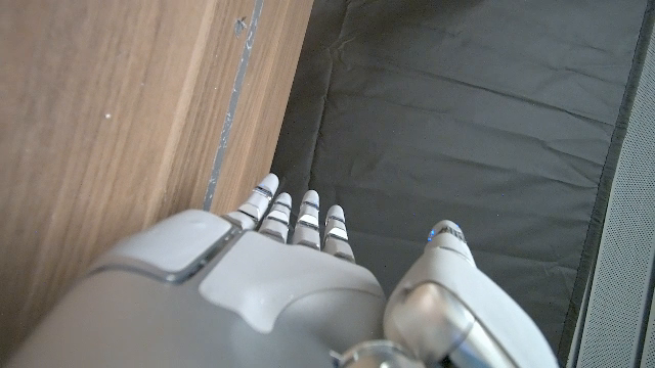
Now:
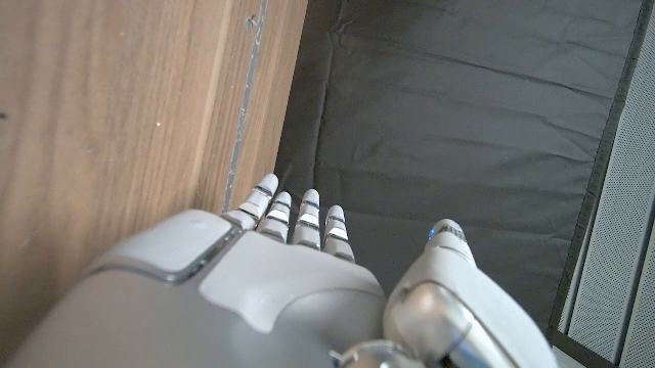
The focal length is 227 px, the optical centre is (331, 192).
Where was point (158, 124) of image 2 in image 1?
[107, 115]
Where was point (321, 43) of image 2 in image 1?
[321, 58]
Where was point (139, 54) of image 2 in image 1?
[80, 28]
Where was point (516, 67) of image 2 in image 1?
[516, 90]
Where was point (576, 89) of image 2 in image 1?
[577, 114]
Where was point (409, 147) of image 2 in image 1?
[408, 165]
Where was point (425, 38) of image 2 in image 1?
[424, 58]
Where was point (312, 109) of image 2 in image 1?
[309, 123]
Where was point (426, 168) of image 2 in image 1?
[424, 187]
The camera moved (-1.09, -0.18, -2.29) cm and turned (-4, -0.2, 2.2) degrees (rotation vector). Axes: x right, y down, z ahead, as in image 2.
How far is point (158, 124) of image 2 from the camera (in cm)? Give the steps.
Same point in image 1: (107, 115)
Lens distortion: small
Corrected for the turn = (107, 115) rotated by (4, 0.2, -2.2) degrees = (100, 106)
Parallax in x = 100 − 158 = -58 px
Pixels from centre = 100 − 331 = -231 px
Depth = (focal length × move right − pixels from centre × move ahead) / parallax = (227 × (-1.09) − (-231) × (-2.29)) / (-58) = (-247.43 − 528.99) / (-58) = -776.42 / (-58) = 13.4 cm
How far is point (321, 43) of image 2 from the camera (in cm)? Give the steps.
Same point in image 1: (321, 58)
Lens distortion: small, but non-square pixels can throw off triangulation
Depth ≈ 54.4 cm
